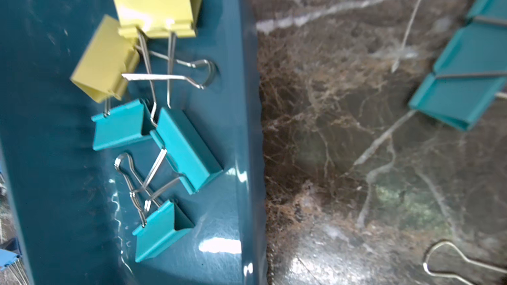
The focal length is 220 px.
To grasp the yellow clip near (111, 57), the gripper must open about 3.0 cm.
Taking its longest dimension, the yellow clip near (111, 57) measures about 4.4 cm.
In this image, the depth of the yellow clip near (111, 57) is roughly 13.8 cm.
